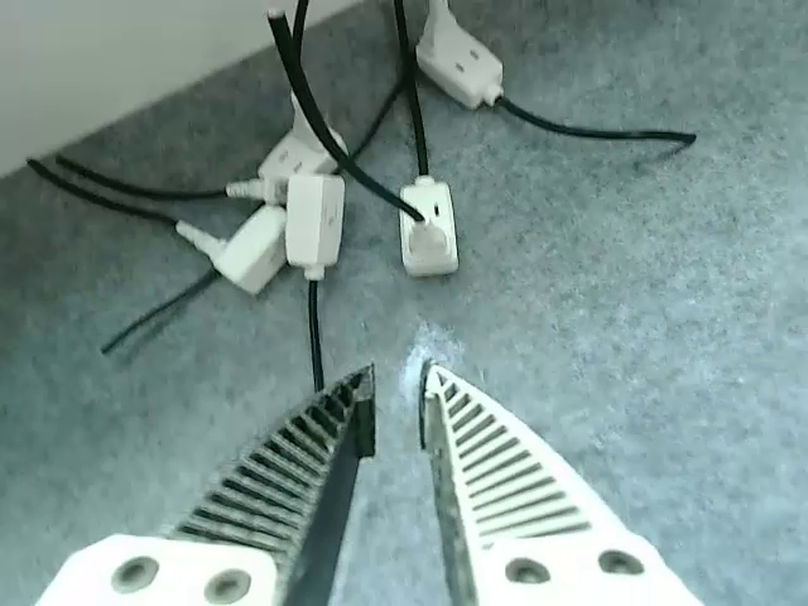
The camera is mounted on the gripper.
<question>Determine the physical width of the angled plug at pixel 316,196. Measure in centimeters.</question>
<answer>3.0</answer>
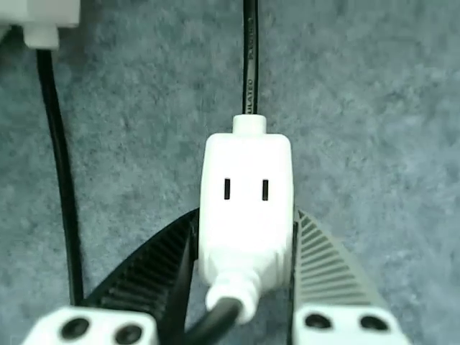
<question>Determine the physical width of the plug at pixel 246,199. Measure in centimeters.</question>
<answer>3.2</answer>
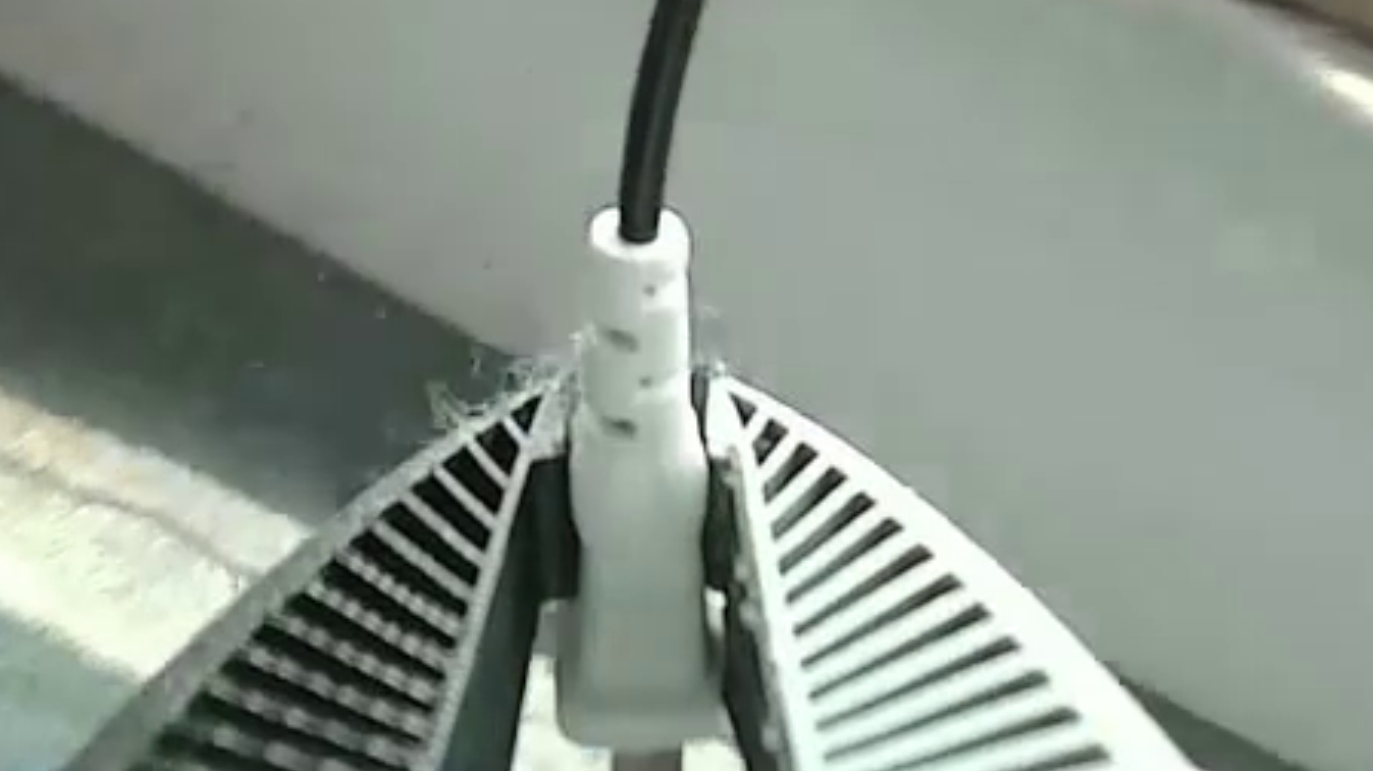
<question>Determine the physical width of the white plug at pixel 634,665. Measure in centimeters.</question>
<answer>1.2</answer>
